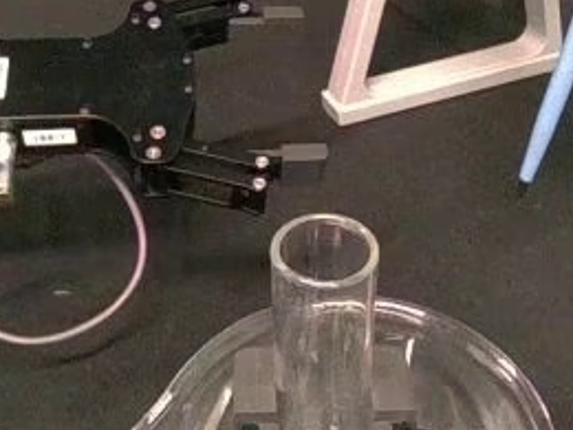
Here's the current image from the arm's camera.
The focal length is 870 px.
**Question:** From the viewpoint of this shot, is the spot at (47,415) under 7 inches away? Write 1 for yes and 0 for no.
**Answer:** 0

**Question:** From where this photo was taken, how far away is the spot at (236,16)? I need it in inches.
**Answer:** About 15.1 inches.

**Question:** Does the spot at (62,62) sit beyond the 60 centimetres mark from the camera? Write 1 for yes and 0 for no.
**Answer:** 0

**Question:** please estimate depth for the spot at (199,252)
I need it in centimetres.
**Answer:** About 43.9 centimetres.

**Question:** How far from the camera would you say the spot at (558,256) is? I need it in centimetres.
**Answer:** About 44.1 centimetres.

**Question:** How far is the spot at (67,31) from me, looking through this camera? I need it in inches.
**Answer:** About 25.2 inches.

